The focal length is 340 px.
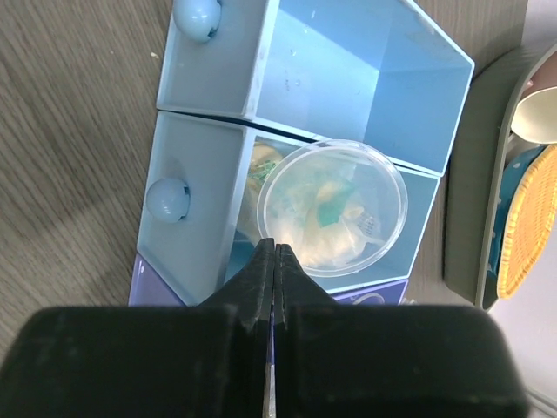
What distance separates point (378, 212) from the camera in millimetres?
174

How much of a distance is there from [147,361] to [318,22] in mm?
207

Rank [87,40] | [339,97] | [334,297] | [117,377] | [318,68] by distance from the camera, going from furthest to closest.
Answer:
[339,97] > [318,68] > [334,297] > [87,40] > [117,377]

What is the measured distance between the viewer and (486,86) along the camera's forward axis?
345 millimetres

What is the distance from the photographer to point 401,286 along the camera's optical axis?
0.237 meters

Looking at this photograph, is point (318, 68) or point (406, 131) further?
point (406, 131)

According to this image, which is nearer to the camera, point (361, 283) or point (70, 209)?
point (70, 209)

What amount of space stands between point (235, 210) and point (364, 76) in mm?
181

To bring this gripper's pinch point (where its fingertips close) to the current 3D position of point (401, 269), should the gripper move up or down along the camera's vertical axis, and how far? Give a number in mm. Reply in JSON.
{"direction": "down", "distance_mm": 25}

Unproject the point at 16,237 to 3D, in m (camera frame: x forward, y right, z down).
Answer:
(0.143, -0.112, 0.012)

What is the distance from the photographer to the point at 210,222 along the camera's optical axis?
0.127 meters

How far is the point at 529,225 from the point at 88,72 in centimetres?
58.4

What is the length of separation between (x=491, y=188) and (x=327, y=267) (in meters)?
0.276

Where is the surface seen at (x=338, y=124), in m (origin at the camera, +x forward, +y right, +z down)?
(0.246, 0.042, -0.060)

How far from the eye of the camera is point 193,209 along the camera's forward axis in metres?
0.138

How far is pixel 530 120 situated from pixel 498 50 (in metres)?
0.095

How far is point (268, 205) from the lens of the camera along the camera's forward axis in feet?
0.502

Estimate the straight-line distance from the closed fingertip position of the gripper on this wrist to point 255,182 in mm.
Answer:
34

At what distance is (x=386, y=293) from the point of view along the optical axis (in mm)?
225

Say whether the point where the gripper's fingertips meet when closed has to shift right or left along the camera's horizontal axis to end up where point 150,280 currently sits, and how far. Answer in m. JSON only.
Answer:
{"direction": "left", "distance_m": 0.060}

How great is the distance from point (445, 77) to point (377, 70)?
5.3 centimetres

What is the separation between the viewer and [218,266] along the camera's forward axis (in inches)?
4.78

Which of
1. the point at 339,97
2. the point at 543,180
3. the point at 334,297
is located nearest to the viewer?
the point at 334,297

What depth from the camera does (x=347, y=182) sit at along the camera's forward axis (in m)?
0.167

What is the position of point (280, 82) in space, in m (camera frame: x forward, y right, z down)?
(0.203, 0.000, -0.076)

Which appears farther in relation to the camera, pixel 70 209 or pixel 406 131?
pixel 406 131

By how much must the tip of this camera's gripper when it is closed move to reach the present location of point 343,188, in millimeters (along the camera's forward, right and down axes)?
(18, 34, -28)
